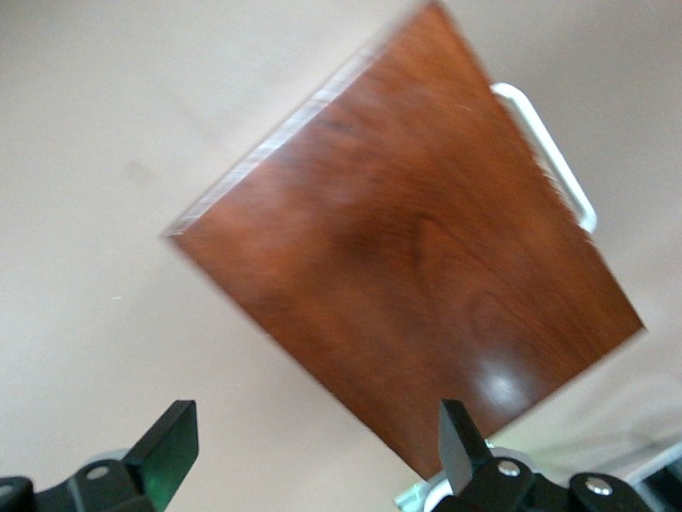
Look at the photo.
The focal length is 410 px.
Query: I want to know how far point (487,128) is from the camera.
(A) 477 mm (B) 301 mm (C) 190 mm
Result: B
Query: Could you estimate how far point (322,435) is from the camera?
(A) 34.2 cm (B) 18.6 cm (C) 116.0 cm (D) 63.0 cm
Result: D
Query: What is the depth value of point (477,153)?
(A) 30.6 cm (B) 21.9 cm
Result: A
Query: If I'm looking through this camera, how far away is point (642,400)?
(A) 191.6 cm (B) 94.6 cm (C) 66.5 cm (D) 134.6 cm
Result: C
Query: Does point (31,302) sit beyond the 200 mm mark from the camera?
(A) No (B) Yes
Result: B
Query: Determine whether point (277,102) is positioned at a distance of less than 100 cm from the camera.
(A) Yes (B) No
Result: A
